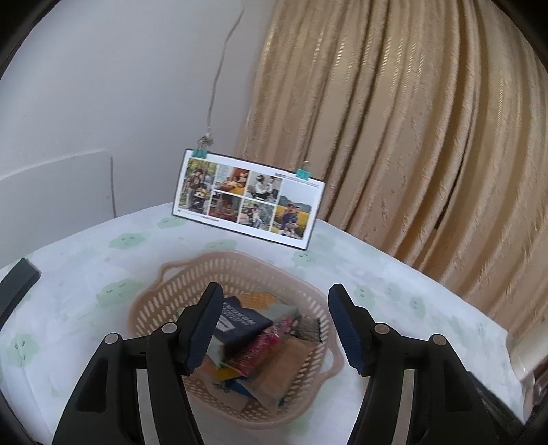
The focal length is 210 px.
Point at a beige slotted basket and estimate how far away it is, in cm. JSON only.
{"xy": [156, 301], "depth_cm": 16.5}
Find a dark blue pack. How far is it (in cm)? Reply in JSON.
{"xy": [241, 322], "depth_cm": 16.3}
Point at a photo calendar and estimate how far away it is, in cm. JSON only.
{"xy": [248, 198], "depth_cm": 40.2}
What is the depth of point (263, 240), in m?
0.419
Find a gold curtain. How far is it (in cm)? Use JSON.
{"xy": [411, 136], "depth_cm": 67.0}
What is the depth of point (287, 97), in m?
0.904
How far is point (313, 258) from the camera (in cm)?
40.4
